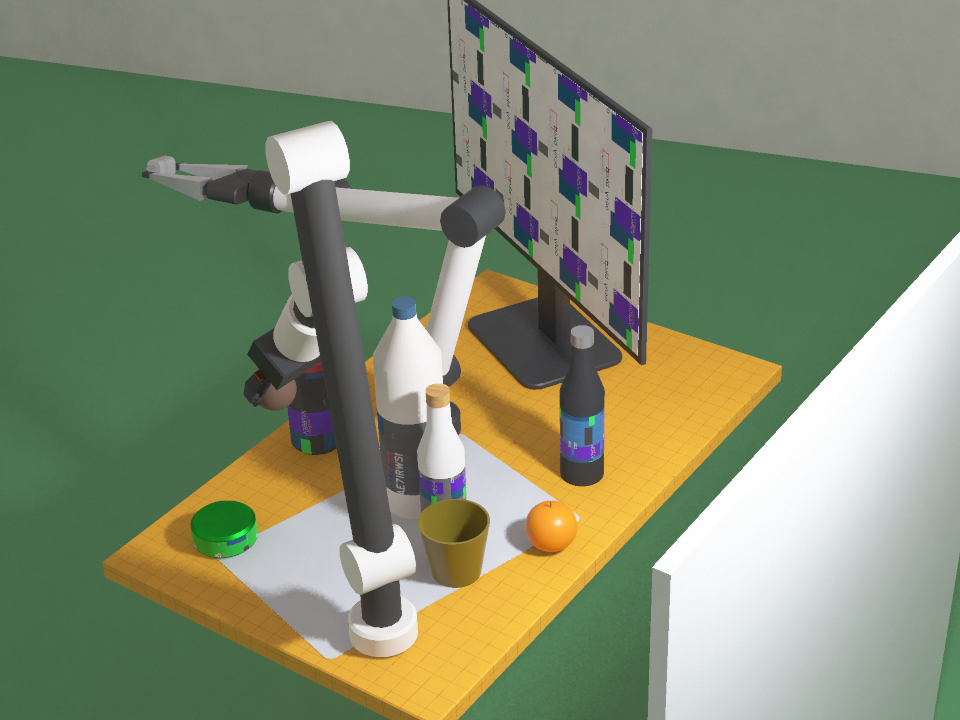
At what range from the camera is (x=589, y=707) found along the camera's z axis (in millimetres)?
2872

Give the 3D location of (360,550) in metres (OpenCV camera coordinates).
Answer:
(-0.139, 0.222, 2.010)

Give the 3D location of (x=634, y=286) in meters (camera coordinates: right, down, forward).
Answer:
(0.207, -0.098, 2.309)

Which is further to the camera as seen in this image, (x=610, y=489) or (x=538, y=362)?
(x=538, y=362)

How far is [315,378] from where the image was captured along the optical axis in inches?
92.41

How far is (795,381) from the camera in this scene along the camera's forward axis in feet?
11.958

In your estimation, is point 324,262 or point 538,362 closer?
point 324,262

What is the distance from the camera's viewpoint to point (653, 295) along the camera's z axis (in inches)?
155.52

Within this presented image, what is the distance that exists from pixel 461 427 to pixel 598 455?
0.774ft

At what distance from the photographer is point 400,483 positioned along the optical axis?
89.29 inches

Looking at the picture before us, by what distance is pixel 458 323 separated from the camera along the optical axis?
2319 mm

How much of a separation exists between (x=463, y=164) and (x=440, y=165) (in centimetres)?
180.9

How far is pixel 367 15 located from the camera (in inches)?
185.32

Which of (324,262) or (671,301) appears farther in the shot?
(671,301)

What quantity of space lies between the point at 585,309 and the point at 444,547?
495 millimetres

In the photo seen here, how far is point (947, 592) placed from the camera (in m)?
2.573

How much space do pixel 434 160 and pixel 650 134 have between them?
2.416m
